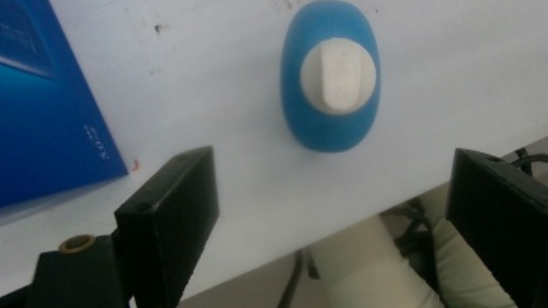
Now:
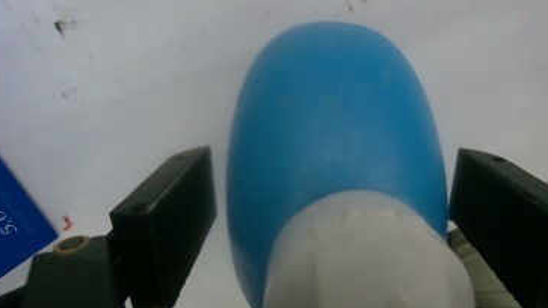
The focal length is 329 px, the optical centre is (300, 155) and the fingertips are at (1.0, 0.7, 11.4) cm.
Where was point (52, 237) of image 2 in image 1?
[124, 173]
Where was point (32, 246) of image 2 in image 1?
[114, 174]
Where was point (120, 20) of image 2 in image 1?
[197, 27]
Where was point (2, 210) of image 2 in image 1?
[101, 142]
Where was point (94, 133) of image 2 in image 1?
[167, 100]
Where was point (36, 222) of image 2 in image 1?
[117, 159]
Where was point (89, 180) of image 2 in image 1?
[157, 134]
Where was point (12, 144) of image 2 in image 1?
[111, 103]
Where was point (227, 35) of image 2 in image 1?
[265, 41]
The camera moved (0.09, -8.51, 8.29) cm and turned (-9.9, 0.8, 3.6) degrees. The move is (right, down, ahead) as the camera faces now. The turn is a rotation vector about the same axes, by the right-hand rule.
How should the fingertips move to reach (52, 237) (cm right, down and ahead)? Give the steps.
In image 1: (124, 173)
Lens distortion: small
With the camera's turn undone = (124, 173) rotated by (9.9, -0.8, -3.6) degrees = (117, 127)
Disparity in y = 127 - 237 = -110 px
Pixels from centre = 127 - 155 = -28 px
Depth = (focal length * move down - pixels from centre * move ahead) / disparity = (329 * (-8.51) - (-28) * 8.29) / (-110) = (-2799.79 - (-232.12)) / (-110) = -2567.67 / (-110) = 23.3 cm
Right of the camera: about -17.8 cm
Down from the camera: about 5.9 cm
Offset = (right, down, depth) - fingertips = (-17.8, 5.9, 23.3) - (1.0, 0.7, 11.4) = (-18.8, 5.2, 11.9) cm
Would the fingertips close on that exact spot? no
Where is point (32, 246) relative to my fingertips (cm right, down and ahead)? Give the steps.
In image 1: (114, 174)
Lens distortion: small
With the camera's turn undone = (114, 174) rotated by (9.9, -0.8, -3.6) degrees = (107, 129)
Disparity in y = 129 - 246 = -117 px
Pixels from centre = 129 - 155 = -26 px
Depth = (focal length * move down - pixels from centre * move ahead) / disparity = (329 * (-8.51) - (-26) * 8.29) / (-117) = (-2799.79 - (-215.54)) / (-117) = -2584.25 / (-117) = 22.1 cm
Right of the camera: about -18.2 cm
Down from the camera: about 6.2 cm
Offset = (right, down, depth) - fingertips = (-18.2, 6.2, 22.1) - (1.0, 0.7, 11.4) = (-19.2, 5.5, 10.7) cm
Would the fingertips close on that exact spot? no
